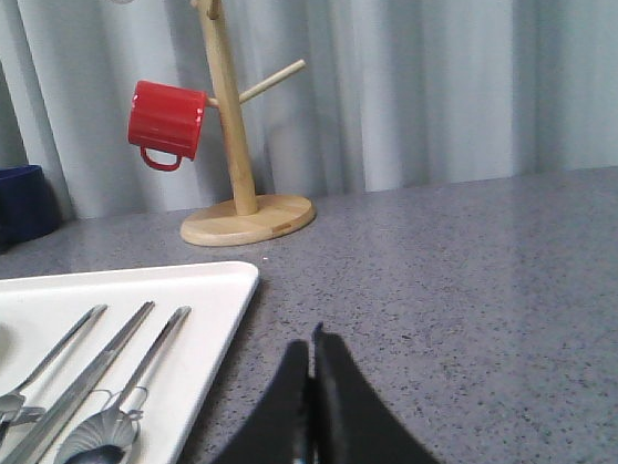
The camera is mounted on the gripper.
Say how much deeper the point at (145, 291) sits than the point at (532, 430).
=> Approximately 20.5 cm.
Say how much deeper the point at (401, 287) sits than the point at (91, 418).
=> Approximately 12.9 cm.
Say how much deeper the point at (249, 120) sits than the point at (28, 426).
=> Approximately 35.9 cm.
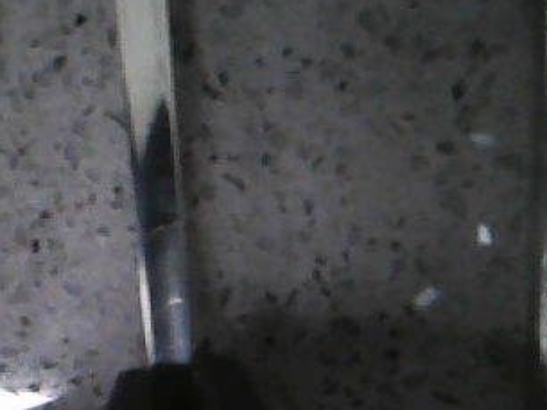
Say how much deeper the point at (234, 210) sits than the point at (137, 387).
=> Approximately 2.6 cm.
